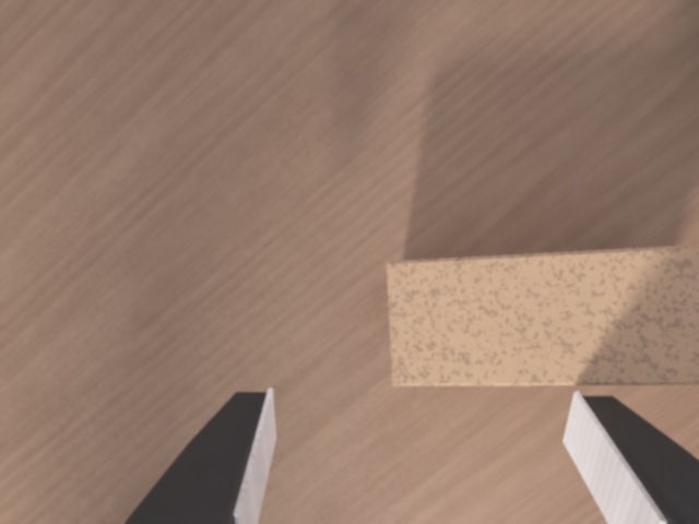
From the camera's viewpoint, the farther of the box near (546,319) and the point at (261,350) is the point at (261,350).
In camera coordinates, the point at (551,193) has a depth of 16.0 centimeters.
Looking at the point at (395,501) and the point at (671,252), what sits nearer the lens is the point at (671,252).
The distance between the lens and the point at (184,320) is 18.4 centimeters.
The point at (394,250) has a depth from the camera of 16.9 centimeters.
The camera's distance to the point at (319,159) comes out to 17.5 centimeters.
